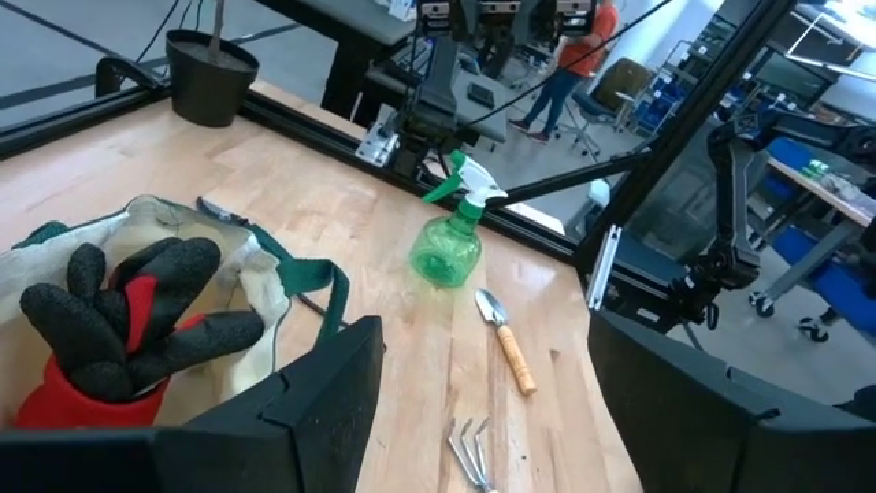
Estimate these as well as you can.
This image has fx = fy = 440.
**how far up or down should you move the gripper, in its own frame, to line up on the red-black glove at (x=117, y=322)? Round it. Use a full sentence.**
In the gripper frame, the vertical correction needed to align with the red-black glove at (x=117, y=322) is 0.05m down.

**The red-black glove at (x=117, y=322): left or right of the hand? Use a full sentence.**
The lateral correction needed for the red-black glove at (x=117, y=322) is to the left.

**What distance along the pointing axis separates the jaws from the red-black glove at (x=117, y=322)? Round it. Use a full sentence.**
The remaining forward travel before the fingers are even with the red-black glove at (x=117, y=322) is 0.10m.

